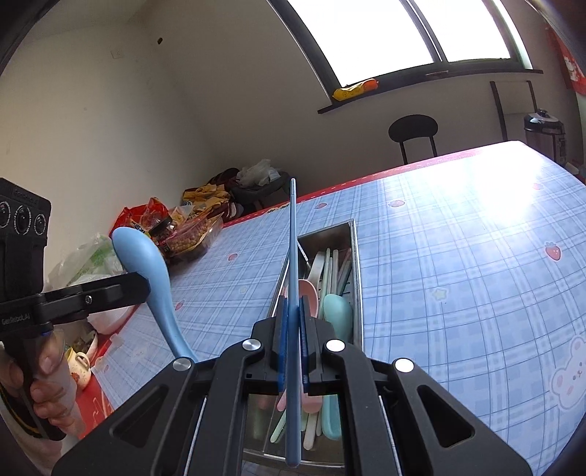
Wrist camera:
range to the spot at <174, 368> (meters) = 0.062
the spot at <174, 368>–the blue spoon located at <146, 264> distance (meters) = 0.073
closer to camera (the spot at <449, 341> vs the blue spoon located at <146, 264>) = blue spoon located at <146, 264>
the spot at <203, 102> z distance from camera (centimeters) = 117.9
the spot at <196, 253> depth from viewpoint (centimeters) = 58.6
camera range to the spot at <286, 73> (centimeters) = 97.5
